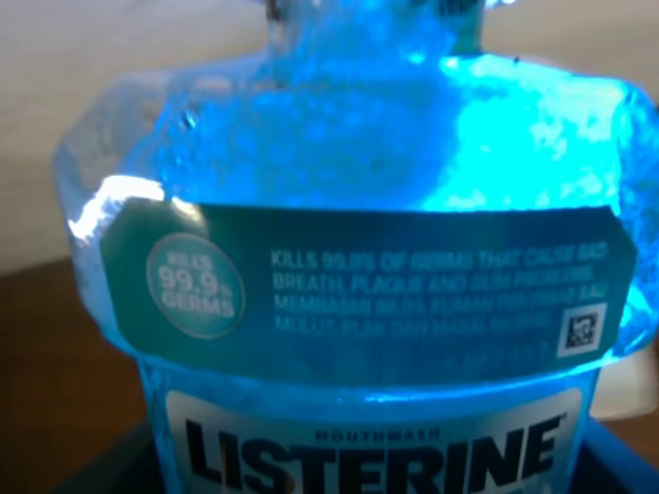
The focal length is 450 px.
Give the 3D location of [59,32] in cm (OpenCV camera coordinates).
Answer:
(-11.9, -9.5, 20.6)

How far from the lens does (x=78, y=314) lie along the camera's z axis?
404mm

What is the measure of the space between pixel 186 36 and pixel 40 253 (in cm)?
34.3

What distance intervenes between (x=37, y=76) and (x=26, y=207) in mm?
172

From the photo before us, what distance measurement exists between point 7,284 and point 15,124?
304 millimetres

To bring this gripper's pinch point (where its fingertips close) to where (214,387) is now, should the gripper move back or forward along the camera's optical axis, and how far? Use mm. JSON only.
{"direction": "back", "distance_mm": 39}

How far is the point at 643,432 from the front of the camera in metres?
0.16

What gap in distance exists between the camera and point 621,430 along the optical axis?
16.0 centimetres

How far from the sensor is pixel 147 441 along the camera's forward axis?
0.07 m

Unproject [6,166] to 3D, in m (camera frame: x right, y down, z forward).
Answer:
(-0.216, -0.054, 0.315)

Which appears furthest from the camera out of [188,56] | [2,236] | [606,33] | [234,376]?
[2,236]

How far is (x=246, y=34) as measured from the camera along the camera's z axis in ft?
0.64

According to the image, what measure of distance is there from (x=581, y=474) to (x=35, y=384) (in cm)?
46.2

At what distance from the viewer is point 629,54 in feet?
0.56

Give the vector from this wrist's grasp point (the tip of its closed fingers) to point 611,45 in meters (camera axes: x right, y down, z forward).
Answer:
(0.106, -0.116, 0.075)

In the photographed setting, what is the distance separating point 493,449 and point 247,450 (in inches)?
1.19

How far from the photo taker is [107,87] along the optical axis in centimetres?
23.2

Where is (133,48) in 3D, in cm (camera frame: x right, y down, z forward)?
(-8.8, -9.0, 20.8)

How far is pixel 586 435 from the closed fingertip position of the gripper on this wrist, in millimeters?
46

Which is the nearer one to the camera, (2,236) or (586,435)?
(586,435)

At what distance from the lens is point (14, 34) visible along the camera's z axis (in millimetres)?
211

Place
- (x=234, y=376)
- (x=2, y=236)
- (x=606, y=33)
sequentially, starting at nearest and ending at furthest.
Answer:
1. (x=234, y=376)
2. (x=606, y=33)
3. (x=2, y=236)

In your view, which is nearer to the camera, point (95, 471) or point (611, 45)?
point (95, 471)

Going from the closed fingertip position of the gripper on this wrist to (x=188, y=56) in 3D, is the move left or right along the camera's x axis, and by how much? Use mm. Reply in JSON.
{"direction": "left", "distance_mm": 72}

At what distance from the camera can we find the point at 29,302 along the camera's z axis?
462 millimetres

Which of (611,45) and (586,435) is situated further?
(611,45)

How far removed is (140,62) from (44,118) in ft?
0.29
